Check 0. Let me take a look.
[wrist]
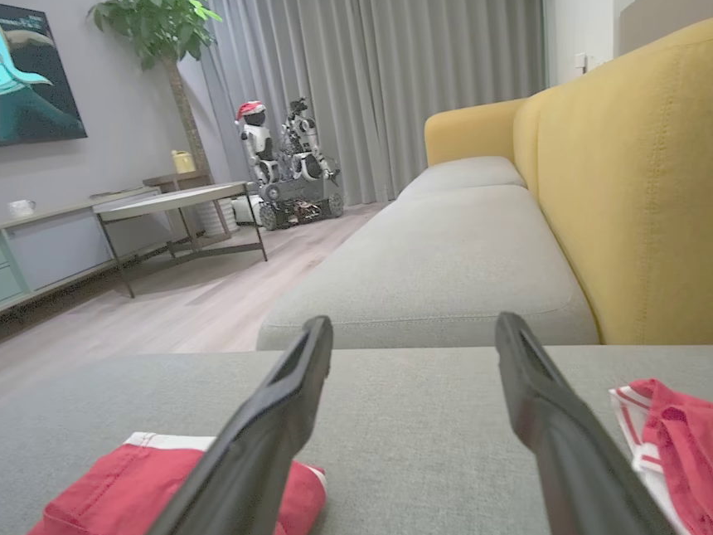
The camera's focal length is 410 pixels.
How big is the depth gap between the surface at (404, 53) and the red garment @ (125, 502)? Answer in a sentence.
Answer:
The distance from the camera to the surface at (404, 53) minus the distance to the red garment @ (125, 502) comes out to 10.7 ft.
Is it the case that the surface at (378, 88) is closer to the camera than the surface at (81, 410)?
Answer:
no
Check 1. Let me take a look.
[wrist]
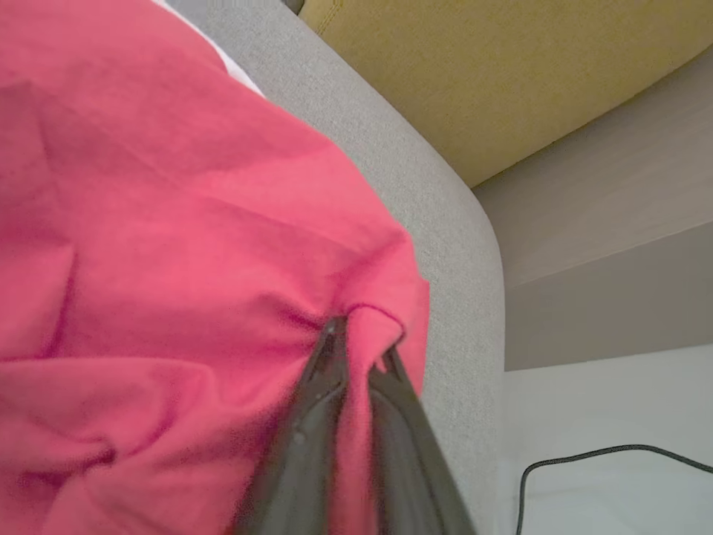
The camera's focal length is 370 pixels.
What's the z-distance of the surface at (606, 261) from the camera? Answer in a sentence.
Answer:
The estimated depth of the surface at (606, 261) from the camera is 1.2 ft.
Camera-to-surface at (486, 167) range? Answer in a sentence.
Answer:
The range from the camera to the surface at (486, 167) is 1.6 ft.
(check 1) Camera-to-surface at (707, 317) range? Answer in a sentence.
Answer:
Looking through the camera, the surface at (707, 317) is about 1.3 ft away.
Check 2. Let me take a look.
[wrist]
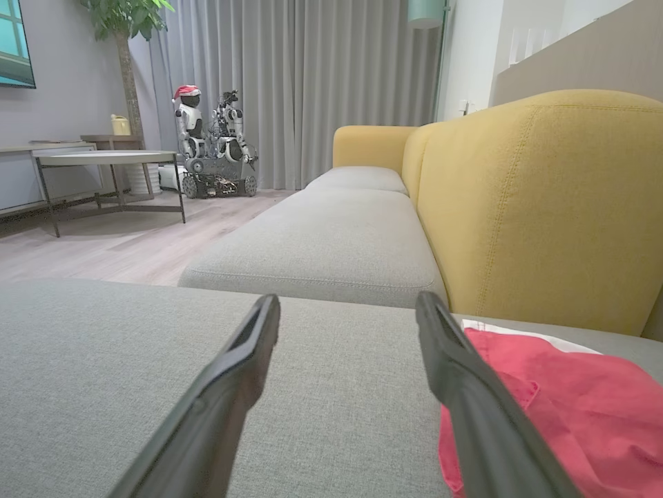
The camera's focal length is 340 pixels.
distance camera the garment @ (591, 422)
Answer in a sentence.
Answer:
The z-distance from the camera to the garment @ (591, 422) is 0.6 ft.
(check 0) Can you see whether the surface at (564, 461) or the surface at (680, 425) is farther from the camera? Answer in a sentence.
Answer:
Of the pair the surface at (564, 461) and the surface at (680, 425), the one farther out is the surface at (680, 425).
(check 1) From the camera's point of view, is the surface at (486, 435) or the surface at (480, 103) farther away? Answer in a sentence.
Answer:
Of the surface at (480, 103) and the surface at (486, 435), the more distant from the viewpoint is the surface at (480, 103).
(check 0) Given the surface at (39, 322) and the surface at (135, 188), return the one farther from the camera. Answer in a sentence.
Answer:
Comparing the surface at (39, 322) with the surface at (135, 188), the object at greater depth is the surface at (135, 188).
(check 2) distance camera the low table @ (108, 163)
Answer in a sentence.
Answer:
Along the camera's viewing axis, the low table @ (108, 163) is 6.5 ft out.
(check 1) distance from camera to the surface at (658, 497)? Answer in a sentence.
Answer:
The camera is separated from the surface at (658, 497) by 1.4 ft.
